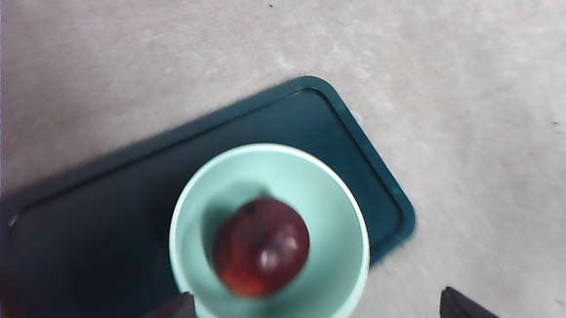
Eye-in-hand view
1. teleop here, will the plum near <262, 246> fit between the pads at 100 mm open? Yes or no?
yes
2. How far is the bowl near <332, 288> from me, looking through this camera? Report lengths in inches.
Roughly 11 in.
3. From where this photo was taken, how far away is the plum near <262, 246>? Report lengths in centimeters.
The plum near <262, 246> sits about 26 cm away.
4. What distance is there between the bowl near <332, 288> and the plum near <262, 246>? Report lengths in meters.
roughly 0.06 m
